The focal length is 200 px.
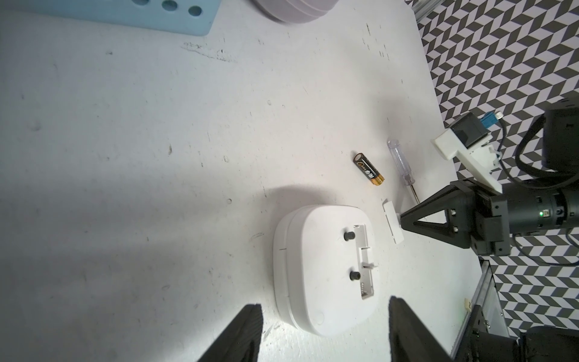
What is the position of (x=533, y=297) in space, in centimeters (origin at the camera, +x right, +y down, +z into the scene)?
(60.1, 25.8, 52.0)

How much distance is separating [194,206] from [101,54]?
0.320 ft

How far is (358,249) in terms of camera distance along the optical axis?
0.180 metres

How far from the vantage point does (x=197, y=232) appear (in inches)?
5.25

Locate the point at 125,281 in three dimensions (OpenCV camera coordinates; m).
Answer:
(-0.094, 0.045, 0.108)

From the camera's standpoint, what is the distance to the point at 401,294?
0.279 meters

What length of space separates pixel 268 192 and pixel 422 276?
298 millimetres

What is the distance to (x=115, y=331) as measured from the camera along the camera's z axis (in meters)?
0.102

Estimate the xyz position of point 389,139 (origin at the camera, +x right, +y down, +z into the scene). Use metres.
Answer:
(0.146, -0.079, 0.340)

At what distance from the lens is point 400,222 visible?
0.308 m

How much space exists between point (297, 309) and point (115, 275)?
4.26 inches

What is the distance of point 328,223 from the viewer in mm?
163

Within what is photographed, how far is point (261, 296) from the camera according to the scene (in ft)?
0.504

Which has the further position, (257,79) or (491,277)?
(491,277)

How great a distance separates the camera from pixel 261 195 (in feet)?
0.554

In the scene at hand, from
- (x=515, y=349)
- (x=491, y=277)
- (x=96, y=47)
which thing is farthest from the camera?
(x=491, y=277)

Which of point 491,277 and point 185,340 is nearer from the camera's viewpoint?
point 185,340

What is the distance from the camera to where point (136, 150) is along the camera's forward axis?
12.1cm

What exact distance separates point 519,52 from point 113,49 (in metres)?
0.750

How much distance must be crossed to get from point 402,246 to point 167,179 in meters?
0.306

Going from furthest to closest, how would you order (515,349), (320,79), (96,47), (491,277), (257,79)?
(491,277) → (515,349) → (320,79) → (257,79) → (96,47)

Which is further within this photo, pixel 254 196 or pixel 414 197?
pixel 414 197

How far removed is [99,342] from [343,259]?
151mm
